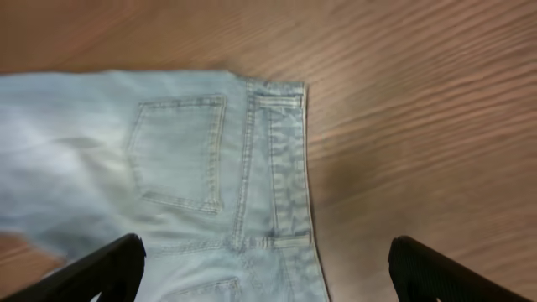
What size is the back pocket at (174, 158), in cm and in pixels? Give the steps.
Physical span ~ 13.2 cm
Endpoints: (173, 206), (177, 98)
Apparent span = sqrt((177 - 173)**2 + (206 - 98)**2) = 108 px
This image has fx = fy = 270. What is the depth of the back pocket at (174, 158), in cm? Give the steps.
Depth = focal length * physical span / apparent span = 270 * 13.2 / 108 = 33.0 cm
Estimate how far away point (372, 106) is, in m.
0.29
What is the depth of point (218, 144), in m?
0.32
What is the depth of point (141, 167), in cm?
34.3
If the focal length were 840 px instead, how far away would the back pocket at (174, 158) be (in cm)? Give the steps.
Depth = focal length * physical span / apparent span = 840 * 13.2 / 108 = 102.7 cm
